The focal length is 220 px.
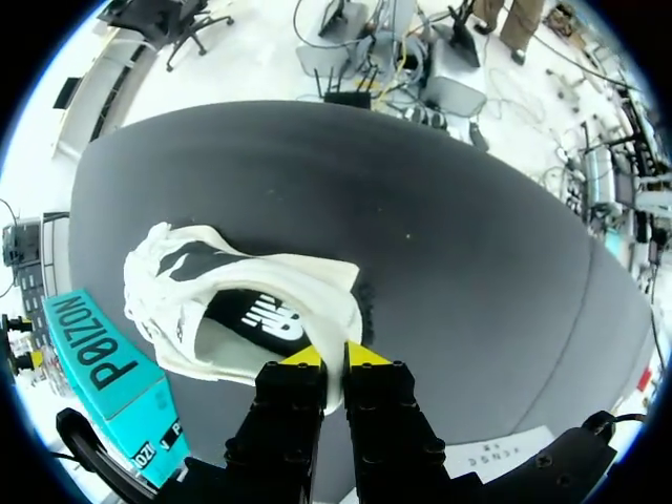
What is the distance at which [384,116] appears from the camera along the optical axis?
7.09 inches

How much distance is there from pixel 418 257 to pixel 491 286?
0.297 feet

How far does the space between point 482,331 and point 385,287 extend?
0.407 feet

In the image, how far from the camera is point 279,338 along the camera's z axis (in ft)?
0.523

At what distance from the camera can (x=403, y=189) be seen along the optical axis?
187 mm

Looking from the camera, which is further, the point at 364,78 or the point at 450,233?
the point at 364,78

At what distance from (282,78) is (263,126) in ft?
3.590

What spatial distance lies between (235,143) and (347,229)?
15.2cm

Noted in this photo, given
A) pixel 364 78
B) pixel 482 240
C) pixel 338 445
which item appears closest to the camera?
pixel 482 240

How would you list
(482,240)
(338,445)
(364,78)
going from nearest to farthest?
(482,240) < (338,445) < (364,78)

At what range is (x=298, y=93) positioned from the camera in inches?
32.38

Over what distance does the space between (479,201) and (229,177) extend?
0.829 ft

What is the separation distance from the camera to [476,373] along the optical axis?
0.197 metres

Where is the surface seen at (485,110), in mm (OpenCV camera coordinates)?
(800, -791, 792)

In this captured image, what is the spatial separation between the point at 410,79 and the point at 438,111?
7.35 inches

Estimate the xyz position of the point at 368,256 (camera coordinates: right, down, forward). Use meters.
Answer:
(0.028, -0.001, 0.196)

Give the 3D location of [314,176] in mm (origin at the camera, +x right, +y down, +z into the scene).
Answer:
(-20, -74, 193)

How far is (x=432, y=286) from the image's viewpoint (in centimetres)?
19.3

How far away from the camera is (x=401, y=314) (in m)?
0.199

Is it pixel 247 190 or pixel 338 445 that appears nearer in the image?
pixel 247 190

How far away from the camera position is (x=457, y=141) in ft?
0.575

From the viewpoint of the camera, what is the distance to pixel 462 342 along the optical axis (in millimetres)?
196

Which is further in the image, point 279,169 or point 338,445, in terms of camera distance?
point 338,445
